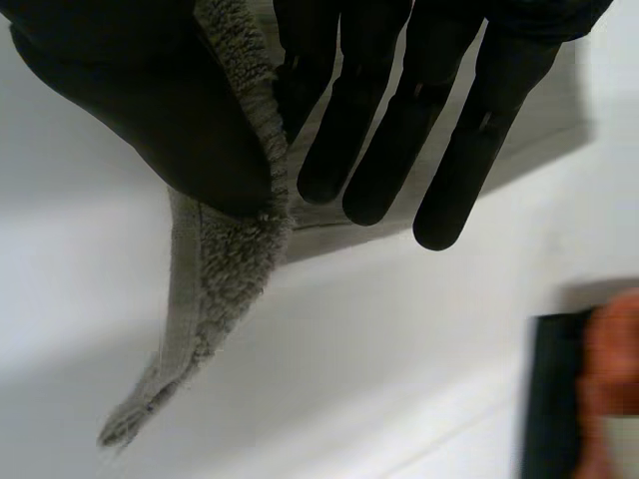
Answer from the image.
pixel (x=454, y=275) or pixel (x=602, y=256) farther away ... pixel (x=602, y=256)
depth of pixel (x=598, y=226) ... 34.2 centimetres
pixel (x=93, y=343) observed depth ... 18.0 centimetres
pixel (x=591, y=339) distance from lens ... 26.2 centimetres
sensor-to-pixel (x=301, y=461) distance ... 23.5 centimetres
estimated depth of pixel (x=557, y=146) ... 31.0 centimetres
dist pixel (x=591, y=339) to pixel (x=557, y=146) ... 14.9 centimetres
